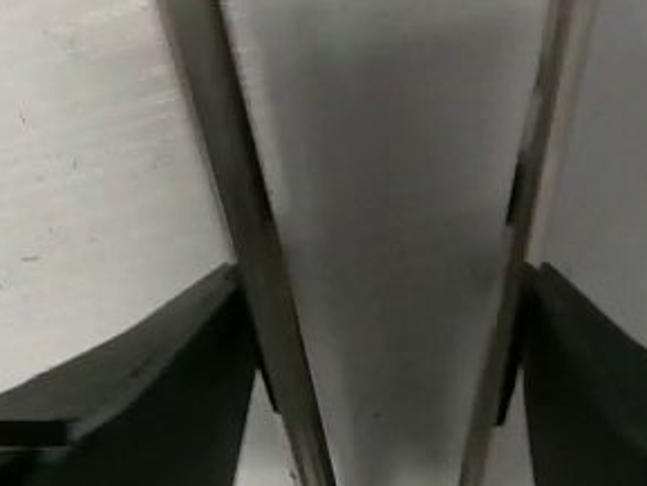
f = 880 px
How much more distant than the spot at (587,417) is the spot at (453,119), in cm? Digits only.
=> 4.6
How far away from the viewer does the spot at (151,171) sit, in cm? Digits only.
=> 14.2
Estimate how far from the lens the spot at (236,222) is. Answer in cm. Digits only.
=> 14.6
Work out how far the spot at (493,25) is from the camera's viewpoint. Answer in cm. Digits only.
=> 12.3
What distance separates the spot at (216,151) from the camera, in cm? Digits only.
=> 13.9
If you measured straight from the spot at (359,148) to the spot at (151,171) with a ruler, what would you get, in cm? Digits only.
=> 3.3
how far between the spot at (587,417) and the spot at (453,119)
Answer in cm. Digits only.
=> 5.9
